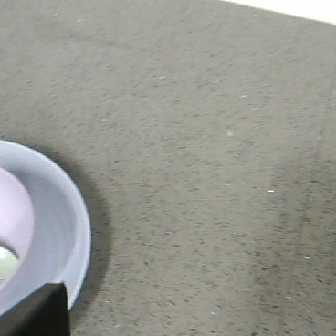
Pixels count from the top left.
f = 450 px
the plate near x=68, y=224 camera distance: 39.1 centimeters.
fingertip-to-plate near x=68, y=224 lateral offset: Left: 12.1 centimeters.
